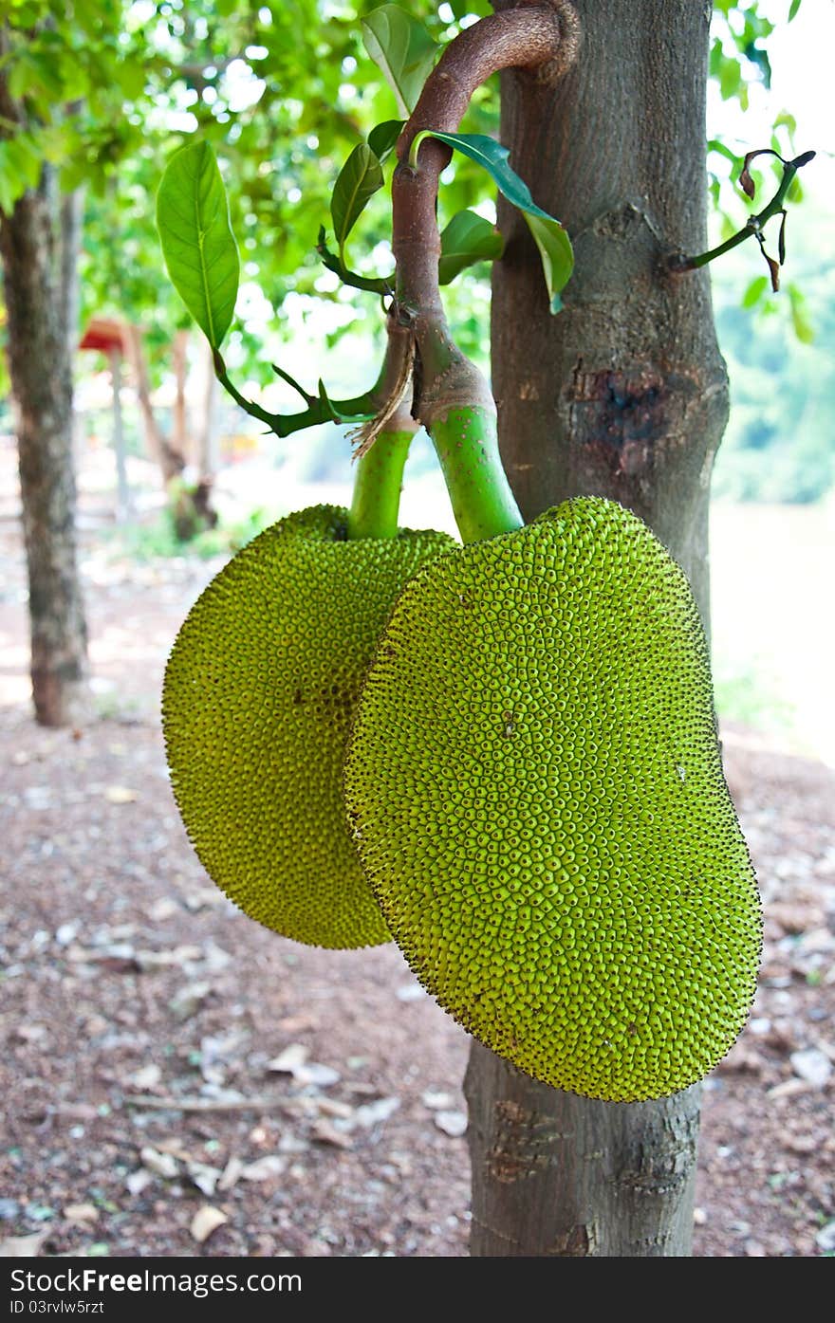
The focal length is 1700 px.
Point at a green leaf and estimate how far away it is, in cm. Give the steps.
Pixel: (198, 240)
Endpoints: (185, 147), (214, 348)
Size in pixels = sqrt((214 - 185)^2 + (348 - 147)^2) = 203 px
True size ≈ 12.3 cm
Depth = focal length * true size / size in pixels = 1700 * 12.3 / 203 = 103.0 cm
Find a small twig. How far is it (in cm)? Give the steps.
Pixel: (751, 220)
Endpoints: (679, 274), (807, 153)
Size in pixels = sqrt((807 - 679)^2 + (274 - 153)^2) = 176 px
True size ≈ 10.4 cm
Depth = focal length * true size / size in pixels = 1700 * 10.4 / 176 = 100.5 cm
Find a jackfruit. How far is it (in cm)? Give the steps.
Pixel: (557, 804)
Endpoints: (505, 535), (621, 1101)
Size in pixels = sqrt((621 - 505)^2 + (1101 - 535)^2) = 578 px
True size ≈ 32.6 cm
Depth = focal length * true size / size in pixels = 1700 * 32.6 / 578 = 95.9 cm
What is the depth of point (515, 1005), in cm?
93.4
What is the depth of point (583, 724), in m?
0.964
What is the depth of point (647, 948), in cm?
93.9
